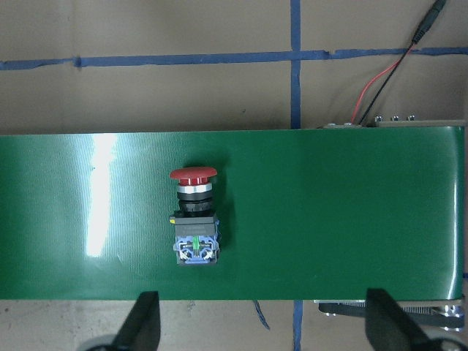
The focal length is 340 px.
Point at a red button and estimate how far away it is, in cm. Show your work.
Location: (191, 175)
Endpoints: (170, 176), (213, 176)
Size in pixels = 213 - 170 = 43 px
Actual size ≈ 3.6 cm
Depth = focal length * actual size / size in pixels = 340 * 3.6 / 43 = 28.5 cm
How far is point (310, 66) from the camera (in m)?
0.359
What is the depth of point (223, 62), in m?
0.362
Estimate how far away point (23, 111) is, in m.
0.372
